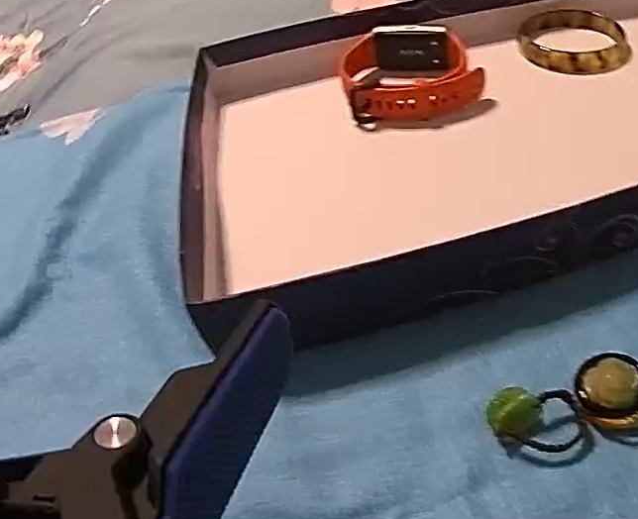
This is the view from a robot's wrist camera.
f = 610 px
Q1. I want to know how far the surface at (215, 188) is from the camera. A rough figure will do.
A1. about 268 millimetres

Q2. Looking at this photo, what's the depth of the surface at (444, 311)? A rough figure will do.
A2. about 197 millimetres

Q3. Is it the case that the surface at (87, 140) is closer to the camera than the surface at (11, 337)?
A3. no

Q4. Camera-wise, the surface at (520, 464) or the surface at (484, 149), which is closer?
A4. the surface at (520, 464)

Q5. Estimate the distance from the camera to the surface at (319, 89). A rough figure will do.
A5. about 314 millimetres

Q6. Find the distance between the surface at (484, 149) and the surface at (87, 140). A rough figure will do.
A6. about 211 millimetres

